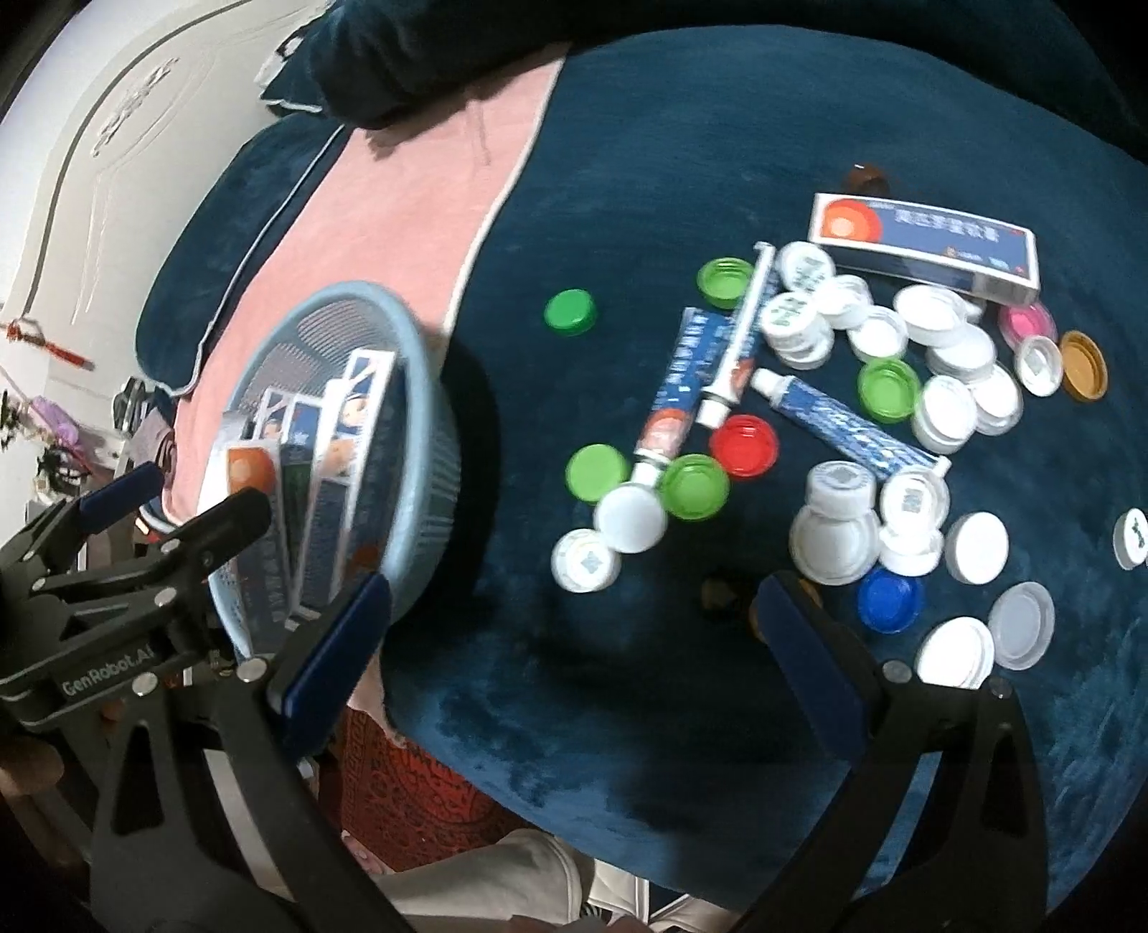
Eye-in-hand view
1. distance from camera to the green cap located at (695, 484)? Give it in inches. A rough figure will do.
8 inches
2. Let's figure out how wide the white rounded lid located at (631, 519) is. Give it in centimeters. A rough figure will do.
3 centimeters
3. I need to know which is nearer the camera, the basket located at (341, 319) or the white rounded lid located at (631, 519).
the white rounded lid
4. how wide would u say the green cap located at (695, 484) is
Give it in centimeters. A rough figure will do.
3 centimeters
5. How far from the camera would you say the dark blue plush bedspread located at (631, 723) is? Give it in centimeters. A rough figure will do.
18 centimeters
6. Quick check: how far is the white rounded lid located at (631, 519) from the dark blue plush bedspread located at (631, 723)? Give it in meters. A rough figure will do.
0.10 meters
